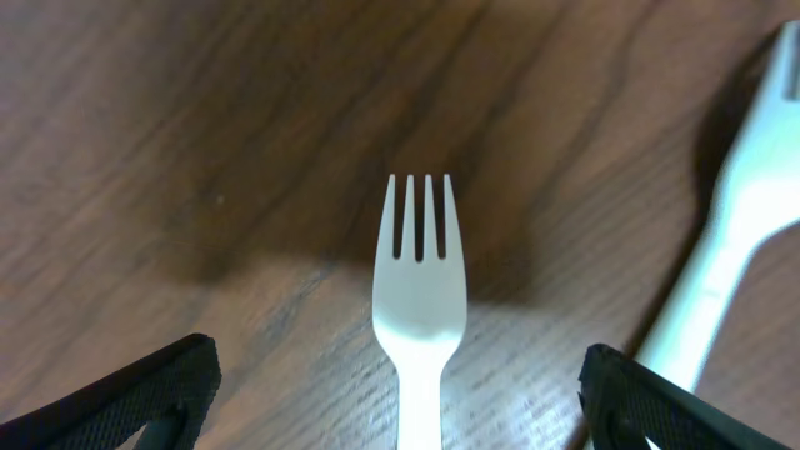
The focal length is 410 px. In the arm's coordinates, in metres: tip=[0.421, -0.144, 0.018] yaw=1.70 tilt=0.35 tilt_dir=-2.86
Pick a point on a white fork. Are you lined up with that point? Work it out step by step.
White fork: pixel (418, 288)
Spot straight below the gripper: (399, 346)
Offset right in the image ≈ 0.005 m
Offset up in the image ≈ 0.016 m
Image right, in the arm's axes = (cos(yaw), sin(yaw)) = (cos(1.70), sin(1.70)) = (-0.129, 0.992)
Image up, in the arm's axes = (-sin(yaw), cos(yaw)) = (-0.992, -0.129)
Move = offset right × image right + offset up × image up = 0.005 × (-0.129, 0.992) + 0.016 × (-0.992, -0.129) = (-0.017, 0.003) m
Goal = tip + move = (0.421, -0.144) + (-0.017, 0.003) = (0.404, -0.141) m
Distance to move = √((-0.017)² + 0.003²) = 0.017 m
Lined up (within 0.02 m)? 0.017 < 0.02, so yes
